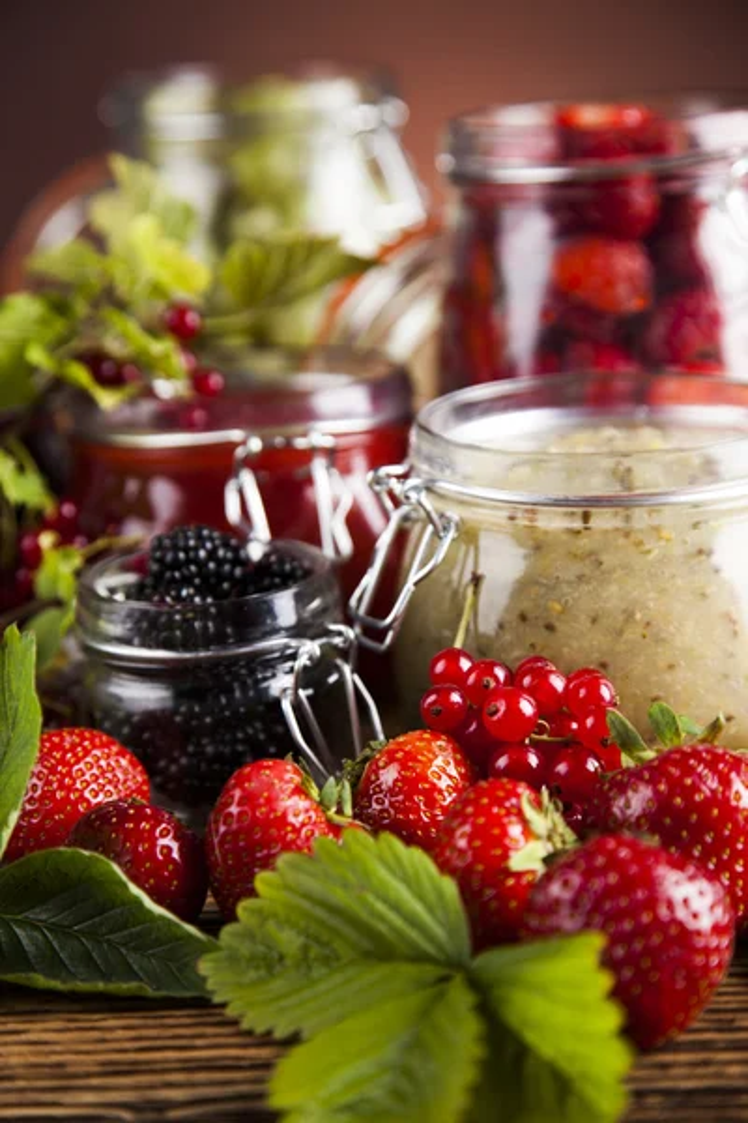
Estimate the true distance between the metal wire clasp at (423, 556) and the ripe strawberry at (642, 927). Reply in plain English. -> Somewhere around 15.5 cm.
What's the additional depth of the glass jar rim at (266, 403) compared with the blackberry at (195, 568)? Reply in plain English. -> Roughly 10.9 cm farther from the camera.
Is the glass jar at (257, 450) nearer to the camera than the jar filled with blackberries at (212, 657), or the other way round? Reply in plain English. -> The jar filled with blackberries is closer.
Which one is closer to the lens, the metal wire clasp at (423, 556) or the ripe strawberry at (642, 927), in this image? Reply in plain English. -> The nearer one is the ripe strawberry.
depth of the spot at pixel (490, 133) relative to the spot at pixel (743, 642), how much more
Reply in plain English. -> Depth difference is 13.4 cm.
Need the camera-distance difference: the spot at pixel (399, 214) minus the spot at pixel (156, 603). Reply in plain English. -> That's about 27.6 cm.
